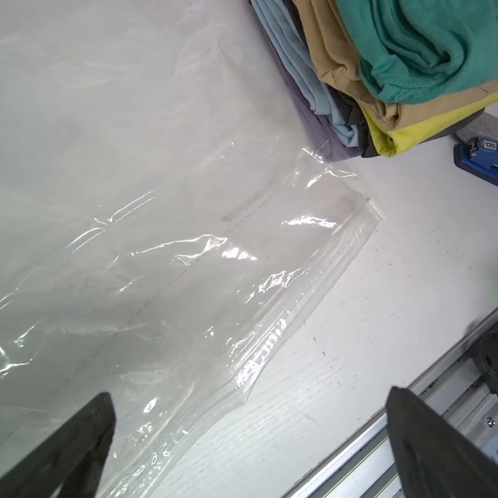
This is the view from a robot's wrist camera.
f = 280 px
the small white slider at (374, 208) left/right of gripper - right
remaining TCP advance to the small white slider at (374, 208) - 27.4 cm
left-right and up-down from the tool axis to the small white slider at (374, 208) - right by 15.2 cm, down by 3.3 cm
